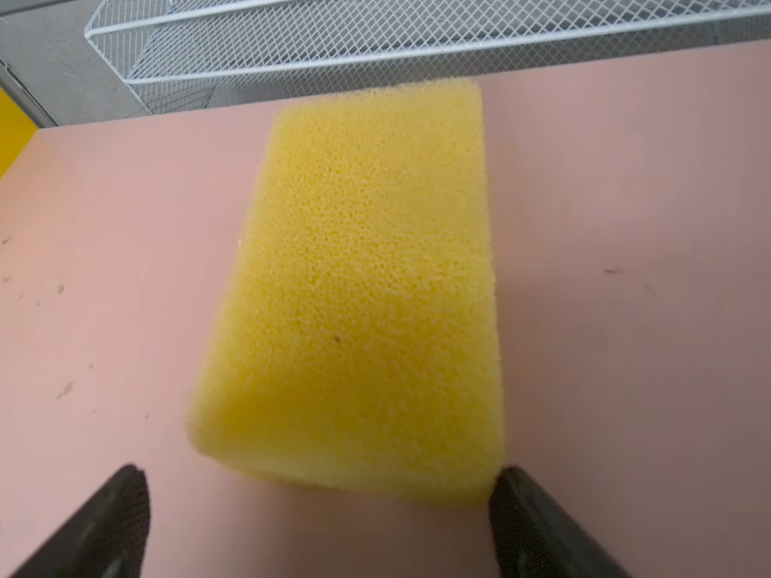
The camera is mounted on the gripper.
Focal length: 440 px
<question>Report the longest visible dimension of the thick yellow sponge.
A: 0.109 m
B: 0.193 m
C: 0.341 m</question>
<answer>A</answer>
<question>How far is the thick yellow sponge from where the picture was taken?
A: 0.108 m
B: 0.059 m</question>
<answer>A</answer>
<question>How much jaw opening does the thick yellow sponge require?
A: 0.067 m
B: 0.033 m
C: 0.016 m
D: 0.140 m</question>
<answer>A</answer>
